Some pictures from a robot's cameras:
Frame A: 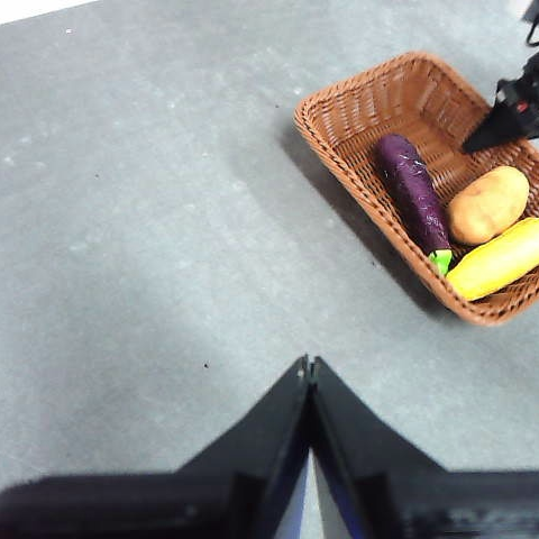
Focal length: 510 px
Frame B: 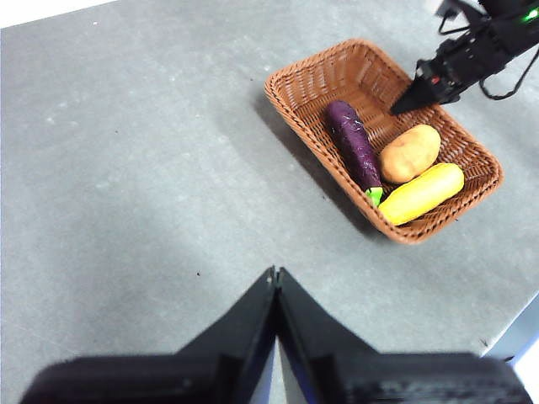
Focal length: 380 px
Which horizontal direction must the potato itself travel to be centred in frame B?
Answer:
Left
